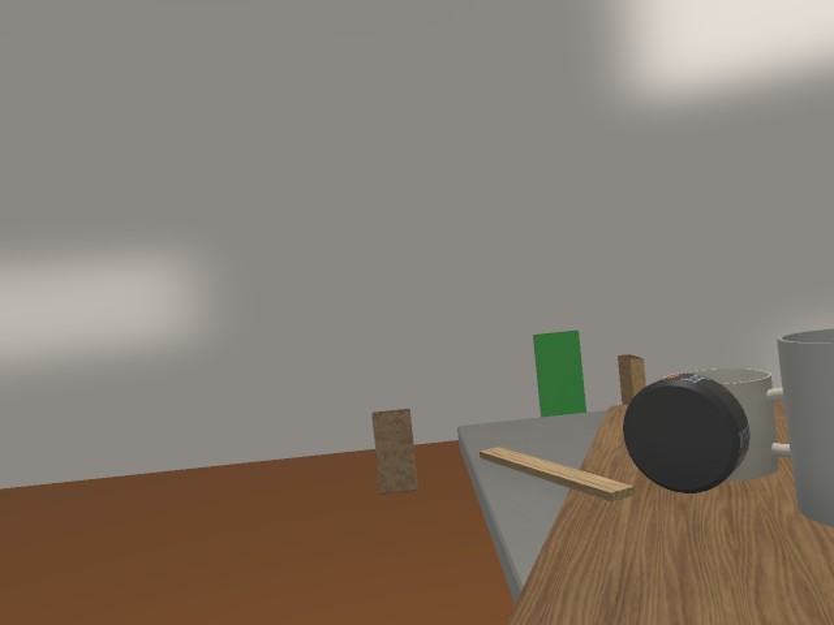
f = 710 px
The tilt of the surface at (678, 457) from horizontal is 90 degrees.
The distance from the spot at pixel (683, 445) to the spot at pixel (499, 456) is 19.2 cm.
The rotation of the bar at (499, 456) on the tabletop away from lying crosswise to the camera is 65 degrees.
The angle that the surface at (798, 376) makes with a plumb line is 2 degrees.
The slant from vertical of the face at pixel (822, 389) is 1 degree.
